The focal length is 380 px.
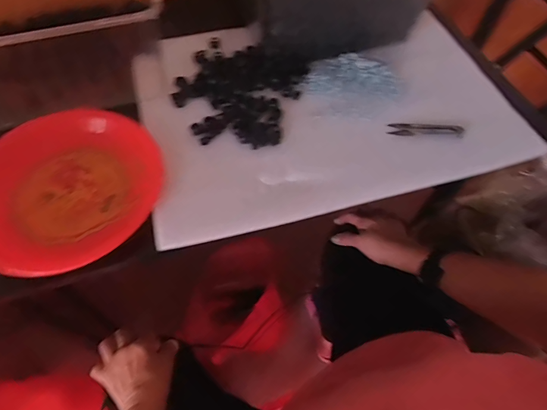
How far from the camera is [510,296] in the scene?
47.3cm

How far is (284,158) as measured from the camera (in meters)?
0.50

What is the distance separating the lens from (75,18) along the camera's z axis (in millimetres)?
647

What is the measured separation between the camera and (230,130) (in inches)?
20.38

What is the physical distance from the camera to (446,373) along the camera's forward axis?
1.164 ft

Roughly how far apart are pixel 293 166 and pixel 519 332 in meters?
0.34

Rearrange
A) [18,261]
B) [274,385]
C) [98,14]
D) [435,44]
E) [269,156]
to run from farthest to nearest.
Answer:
1. [274,385]
2. [98,14]
3. [435,44]
4. [269,156]
5. [18,261]

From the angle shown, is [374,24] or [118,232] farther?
[374,24]

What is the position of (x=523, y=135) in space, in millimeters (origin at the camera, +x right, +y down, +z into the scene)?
(341, -96, 524)

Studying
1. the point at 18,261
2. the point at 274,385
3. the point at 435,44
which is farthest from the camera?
the point at 274,385

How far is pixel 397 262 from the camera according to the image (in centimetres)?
61.2

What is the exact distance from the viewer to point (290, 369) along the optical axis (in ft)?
3.61

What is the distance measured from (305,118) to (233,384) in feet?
2.72

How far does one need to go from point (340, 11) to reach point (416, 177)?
0.27 m

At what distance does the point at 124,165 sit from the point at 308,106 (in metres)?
0.27

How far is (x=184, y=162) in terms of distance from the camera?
49.0 cm

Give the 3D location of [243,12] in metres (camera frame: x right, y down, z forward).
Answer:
(-0.054, -0.341, 0.663)

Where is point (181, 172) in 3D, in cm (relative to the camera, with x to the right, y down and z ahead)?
(-11.9, -4.3, 48.4)

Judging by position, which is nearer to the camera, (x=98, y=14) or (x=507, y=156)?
(x=507, y=156)

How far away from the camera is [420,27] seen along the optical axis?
61.6 centimetres

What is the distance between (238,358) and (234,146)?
30.22 inches

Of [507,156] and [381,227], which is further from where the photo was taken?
[381,227]

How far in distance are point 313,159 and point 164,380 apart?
35.6cm
